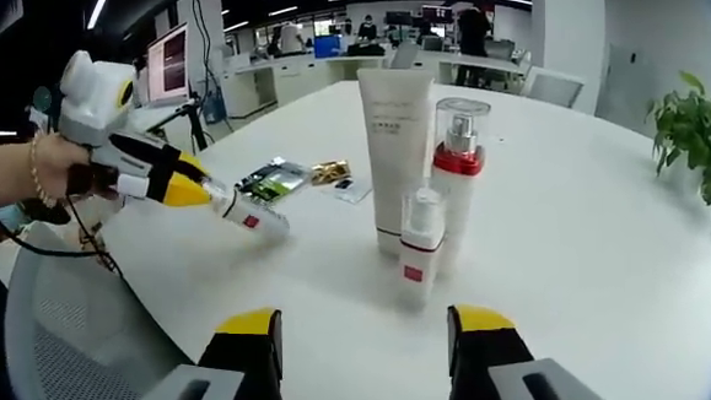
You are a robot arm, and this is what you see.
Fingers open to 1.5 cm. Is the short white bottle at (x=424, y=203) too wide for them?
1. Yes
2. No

1

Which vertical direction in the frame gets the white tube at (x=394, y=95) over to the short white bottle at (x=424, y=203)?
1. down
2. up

1

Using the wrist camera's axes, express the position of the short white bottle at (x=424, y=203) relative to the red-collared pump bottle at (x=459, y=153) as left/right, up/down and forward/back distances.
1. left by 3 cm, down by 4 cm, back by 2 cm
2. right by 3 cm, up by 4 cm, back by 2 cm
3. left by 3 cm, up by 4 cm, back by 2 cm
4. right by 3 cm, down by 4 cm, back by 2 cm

1

